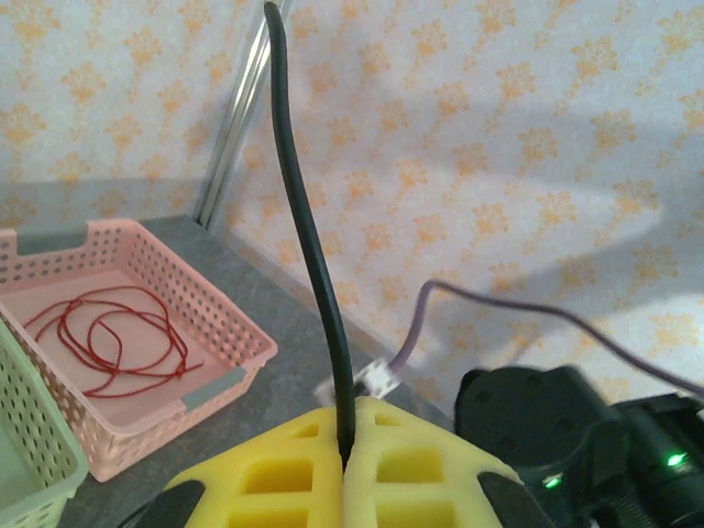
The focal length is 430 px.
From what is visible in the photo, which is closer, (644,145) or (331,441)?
(331,441)

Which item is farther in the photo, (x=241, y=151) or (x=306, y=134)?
(x=241, y=151)

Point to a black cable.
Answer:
(314, 248)

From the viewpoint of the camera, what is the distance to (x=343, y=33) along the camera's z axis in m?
0.69

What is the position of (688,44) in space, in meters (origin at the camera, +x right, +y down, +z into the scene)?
(0.405, -0.262, 0.510)

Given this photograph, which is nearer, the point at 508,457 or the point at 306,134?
the point at 508,457

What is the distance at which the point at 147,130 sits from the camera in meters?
0.68

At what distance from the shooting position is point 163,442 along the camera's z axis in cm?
42.7

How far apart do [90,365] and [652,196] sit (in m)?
0.71

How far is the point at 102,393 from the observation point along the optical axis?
1.464ft

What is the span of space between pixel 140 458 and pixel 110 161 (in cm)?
45.0

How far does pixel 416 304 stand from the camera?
29.18 inches

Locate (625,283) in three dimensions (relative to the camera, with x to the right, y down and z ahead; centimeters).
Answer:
(38.5, 2.5, 59.4)

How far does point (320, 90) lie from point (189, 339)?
45.5cm

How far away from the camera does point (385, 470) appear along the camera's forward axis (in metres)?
0.07

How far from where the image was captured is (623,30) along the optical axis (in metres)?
0.53

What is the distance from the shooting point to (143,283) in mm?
600

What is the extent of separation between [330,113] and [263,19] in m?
0.19
